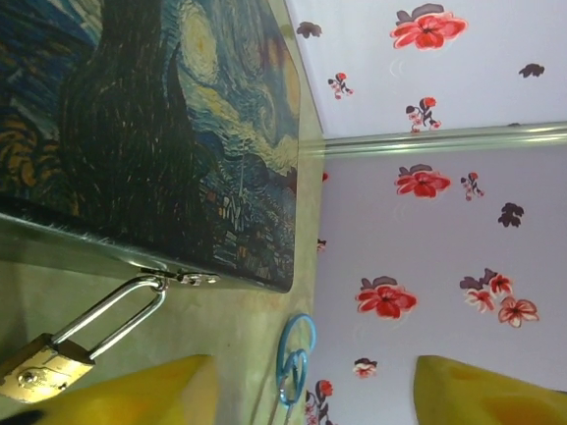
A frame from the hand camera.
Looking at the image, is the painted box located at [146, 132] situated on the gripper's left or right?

left

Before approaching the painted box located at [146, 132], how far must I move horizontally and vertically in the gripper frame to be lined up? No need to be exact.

left 5 centimeters, up 4 centimeters

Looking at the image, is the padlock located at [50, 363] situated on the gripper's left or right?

left

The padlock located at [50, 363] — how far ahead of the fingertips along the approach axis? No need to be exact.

approx. 4 centimeters

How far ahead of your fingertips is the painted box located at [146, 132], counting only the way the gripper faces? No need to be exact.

approx. 5 centimeters

